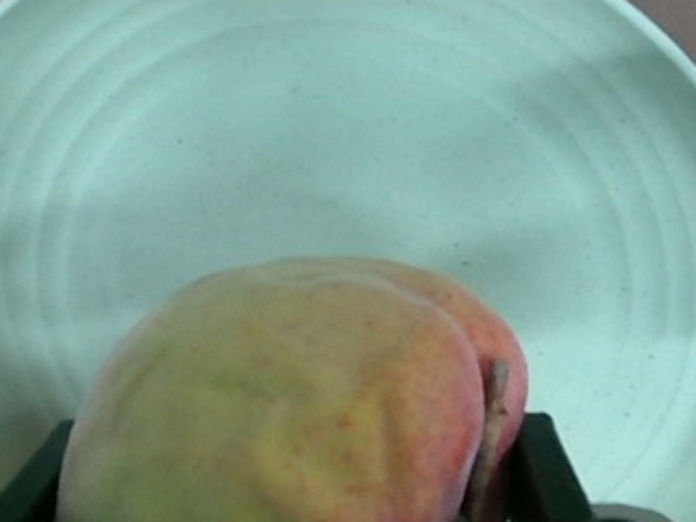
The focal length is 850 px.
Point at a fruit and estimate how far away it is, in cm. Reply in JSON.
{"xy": [283, 440], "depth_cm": 11.2}
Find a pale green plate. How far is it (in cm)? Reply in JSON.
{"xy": [251, 79], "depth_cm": 20.6}
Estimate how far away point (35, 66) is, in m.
0.20
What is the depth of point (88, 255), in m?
0.22
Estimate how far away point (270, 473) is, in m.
0.11
